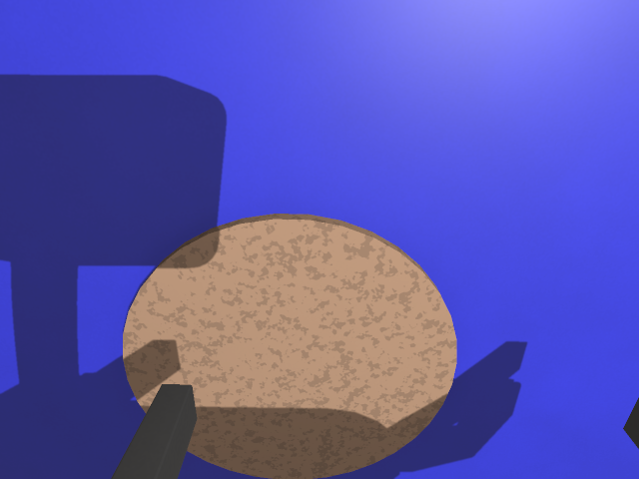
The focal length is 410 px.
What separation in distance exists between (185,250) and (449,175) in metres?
0.074

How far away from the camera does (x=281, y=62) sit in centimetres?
9.6

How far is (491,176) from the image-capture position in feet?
0.356

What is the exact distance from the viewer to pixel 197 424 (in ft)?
0.460

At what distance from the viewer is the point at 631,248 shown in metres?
0.118

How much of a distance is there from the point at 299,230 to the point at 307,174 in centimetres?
1.5

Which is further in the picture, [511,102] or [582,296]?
[582,296]

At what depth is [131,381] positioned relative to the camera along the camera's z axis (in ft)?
0.432

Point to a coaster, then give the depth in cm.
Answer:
[294, 344], 12.6 cm

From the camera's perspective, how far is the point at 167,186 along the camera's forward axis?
108mm

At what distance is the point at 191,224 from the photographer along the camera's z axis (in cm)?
11.3

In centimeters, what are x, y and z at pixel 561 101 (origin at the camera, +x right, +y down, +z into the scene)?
(5.9, -3.4, 10.1)

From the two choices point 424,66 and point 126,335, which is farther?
point 126,335

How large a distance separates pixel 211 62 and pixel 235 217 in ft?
0.127

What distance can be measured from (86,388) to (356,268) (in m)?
0.100

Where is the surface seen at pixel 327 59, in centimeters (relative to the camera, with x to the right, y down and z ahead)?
(0.2, -4.2, 9.6)

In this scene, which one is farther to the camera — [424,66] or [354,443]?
[354,443]

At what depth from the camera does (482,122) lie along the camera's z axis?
102mm
